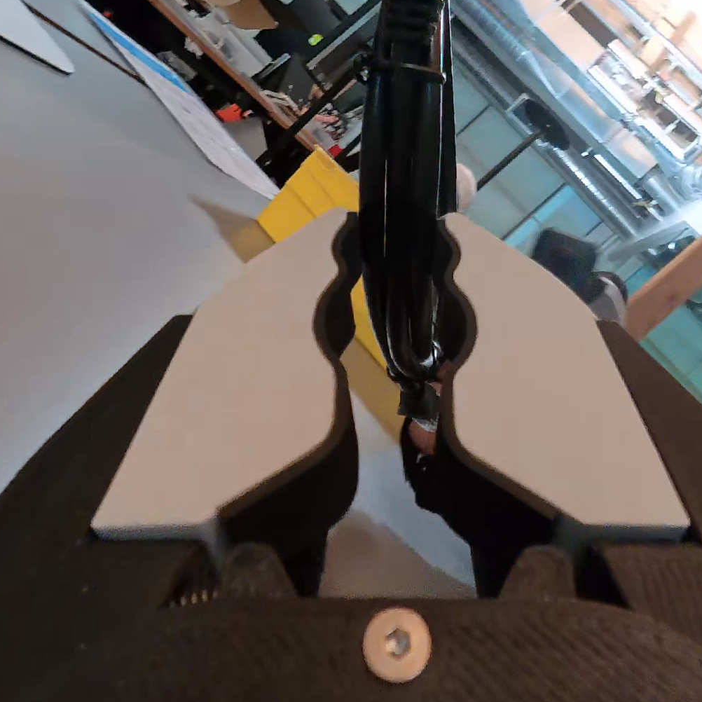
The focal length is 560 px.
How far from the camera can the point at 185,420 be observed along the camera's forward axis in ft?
0.266

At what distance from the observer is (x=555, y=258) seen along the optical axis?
0.357 meters

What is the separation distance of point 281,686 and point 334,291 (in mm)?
61

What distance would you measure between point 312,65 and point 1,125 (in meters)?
1.186

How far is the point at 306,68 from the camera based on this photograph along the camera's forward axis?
1.306 metres

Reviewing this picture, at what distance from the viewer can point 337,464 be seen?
76 millimetres

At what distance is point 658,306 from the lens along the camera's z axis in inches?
110.32

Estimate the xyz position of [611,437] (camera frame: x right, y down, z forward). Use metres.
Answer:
(0.034, 0.011, 0.073)

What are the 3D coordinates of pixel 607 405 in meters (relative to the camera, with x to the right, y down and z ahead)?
(0.036, 0.007, 0.077)

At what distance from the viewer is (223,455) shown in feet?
0.250

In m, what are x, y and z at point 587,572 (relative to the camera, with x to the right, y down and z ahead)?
(0.027, 0.024, 0.065)

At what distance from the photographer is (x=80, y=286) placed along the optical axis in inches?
9.78

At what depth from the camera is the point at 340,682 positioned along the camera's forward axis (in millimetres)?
53

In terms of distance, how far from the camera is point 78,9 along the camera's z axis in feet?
2.072
